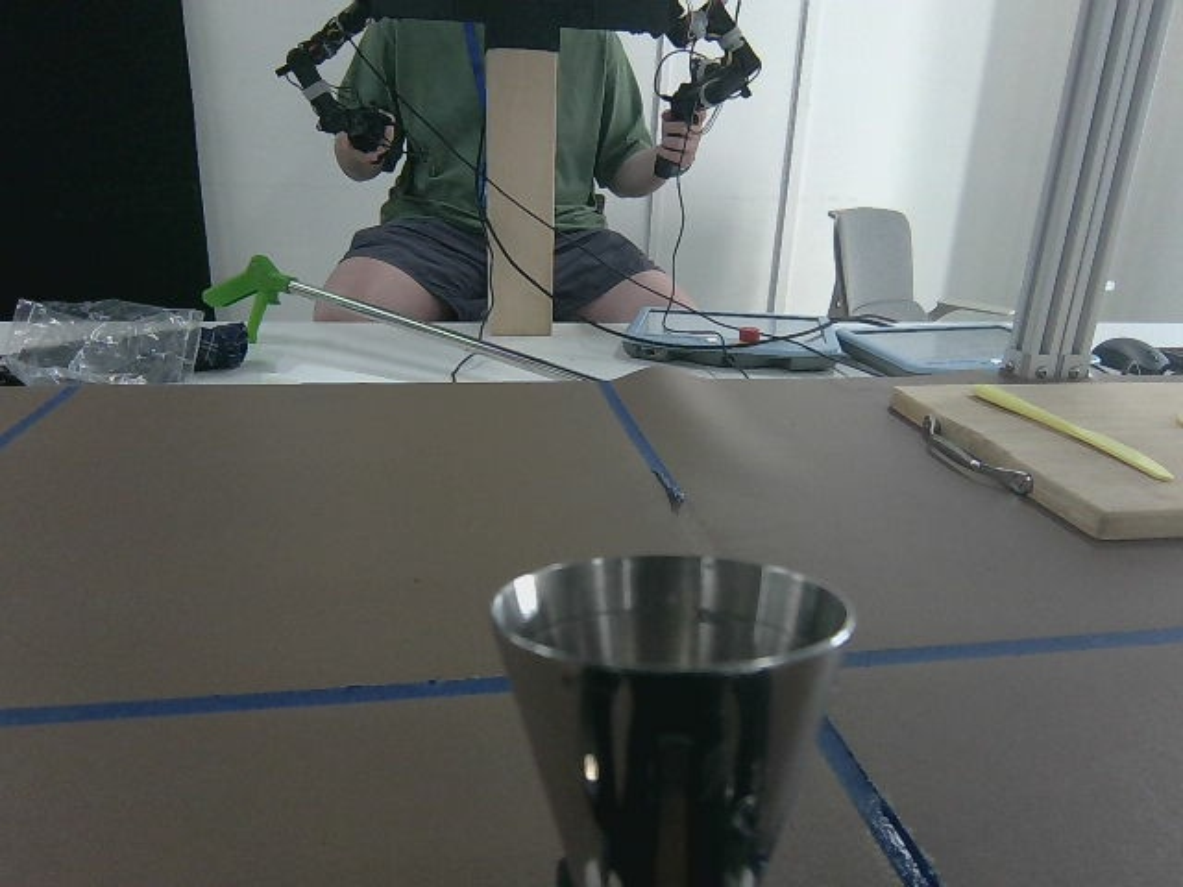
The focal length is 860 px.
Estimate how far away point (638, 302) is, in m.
1.514
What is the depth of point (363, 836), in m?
0.252
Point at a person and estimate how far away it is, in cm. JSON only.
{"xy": [437, 163], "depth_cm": 158.9}
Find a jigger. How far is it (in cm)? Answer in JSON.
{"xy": [670, 710], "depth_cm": 15.2}
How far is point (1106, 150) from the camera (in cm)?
67.4
